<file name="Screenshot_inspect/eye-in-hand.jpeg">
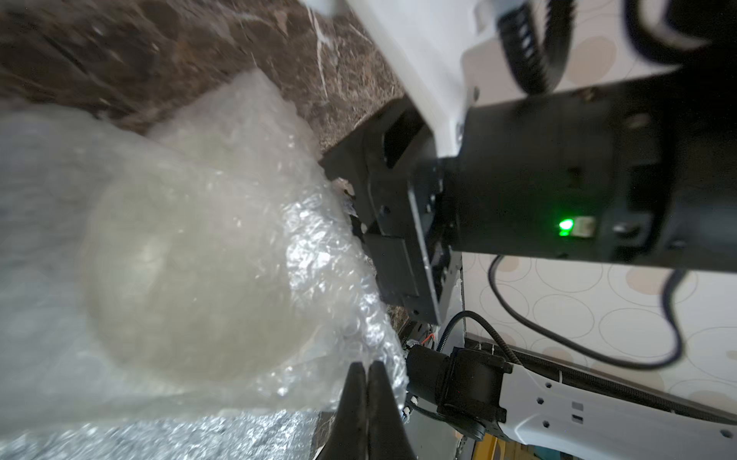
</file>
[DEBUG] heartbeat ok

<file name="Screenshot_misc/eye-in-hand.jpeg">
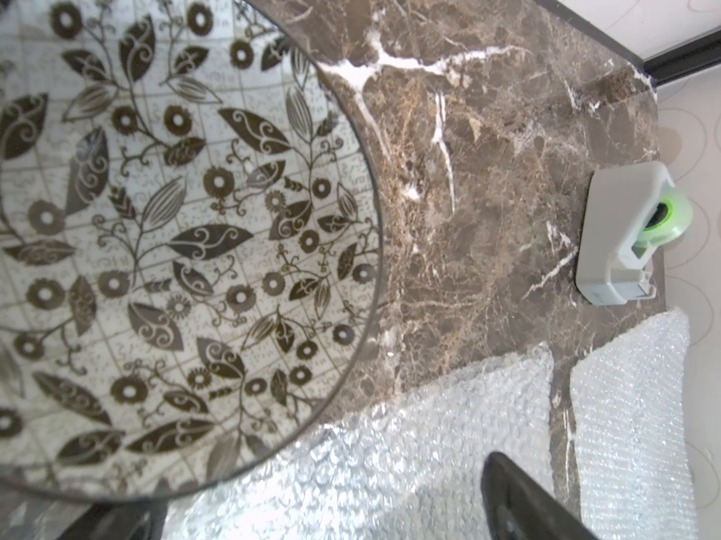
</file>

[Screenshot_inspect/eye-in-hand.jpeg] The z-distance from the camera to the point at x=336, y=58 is 24.6 cm.
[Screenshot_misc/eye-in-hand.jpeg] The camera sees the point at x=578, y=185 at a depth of 34.2 cm.
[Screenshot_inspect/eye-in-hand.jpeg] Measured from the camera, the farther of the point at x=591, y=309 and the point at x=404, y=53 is the point at x=591, y=309.
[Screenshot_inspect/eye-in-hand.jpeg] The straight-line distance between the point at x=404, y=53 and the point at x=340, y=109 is 20.7 cm.
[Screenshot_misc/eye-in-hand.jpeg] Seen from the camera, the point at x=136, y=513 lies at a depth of 7.3 cm.
